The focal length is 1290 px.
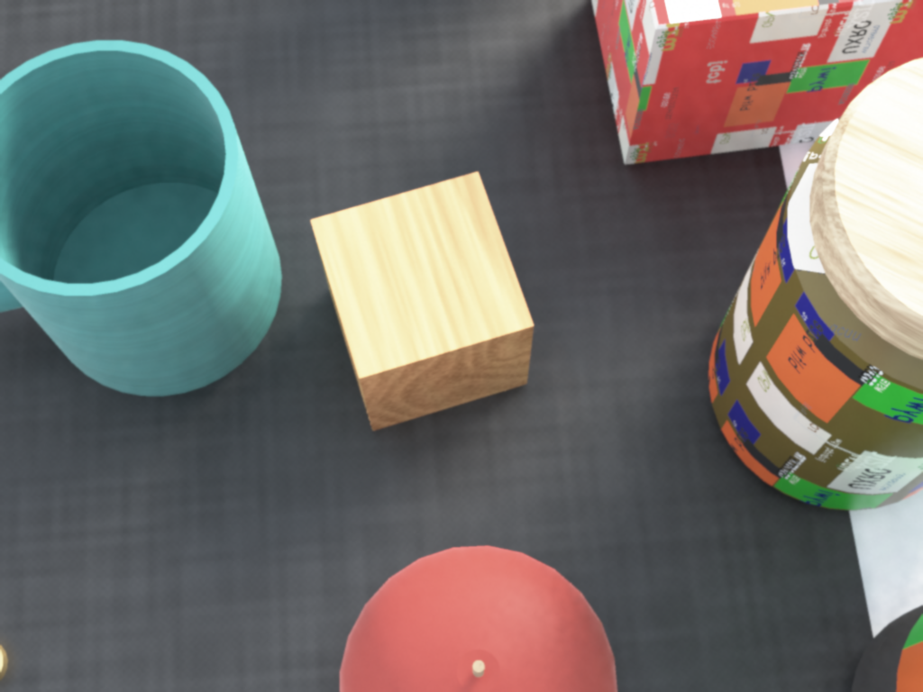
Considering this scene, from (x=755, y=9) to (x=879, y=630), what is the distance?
0.555 feet

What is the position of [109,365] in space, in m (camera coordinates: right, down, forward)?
(-0.096, 0.005, 0.351)

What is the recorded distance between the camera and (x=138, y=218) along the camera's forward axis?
0.390 m

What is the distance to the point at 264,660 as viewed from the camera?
34.8 cm

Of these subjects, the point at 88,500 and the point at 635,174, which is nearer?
the point at 88,500

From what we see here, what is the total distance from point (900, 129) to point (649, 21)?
0.310 ft

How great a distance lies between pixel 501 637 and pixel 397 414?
0.091 metres

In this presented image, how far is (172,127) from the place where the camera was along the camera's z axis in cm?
36.1

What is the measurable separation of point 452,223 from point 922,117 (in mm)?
125

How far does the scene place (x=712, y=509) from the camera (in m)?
0.361

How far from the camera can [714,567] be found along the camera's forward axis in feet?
1.167

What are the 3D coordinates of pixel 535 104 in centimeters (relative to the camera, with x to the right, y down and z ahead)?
(2.3, -7.6, 40.7)

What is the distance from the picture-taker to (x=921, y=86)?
0.265 meters

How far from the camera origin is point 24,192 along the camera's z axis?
0.354 metres

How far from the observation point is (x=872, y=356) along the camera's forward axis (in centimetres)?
26.4

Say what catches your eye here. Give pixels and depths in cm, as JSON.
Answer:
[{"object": "block", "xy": [425, 299], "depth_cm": 33.4}]

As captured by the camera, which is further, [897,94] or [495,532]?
[495,532]

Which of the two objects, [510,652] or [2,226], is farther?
[2,226]
